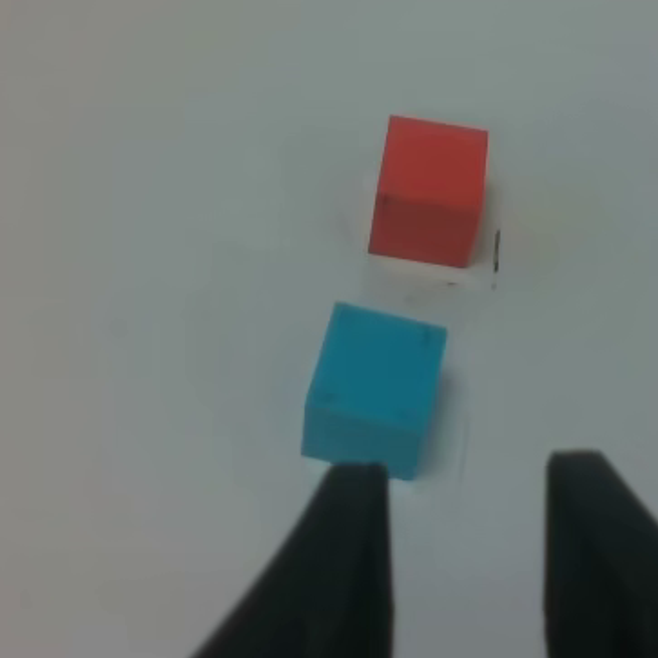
Which half of the frame is the better place to drop a tool that must not touch the red block located at <430, 187>, left or right?
left
To set a cup down right next to the red block located at <430, 187>, which side of the image should it go on, left or right?
right
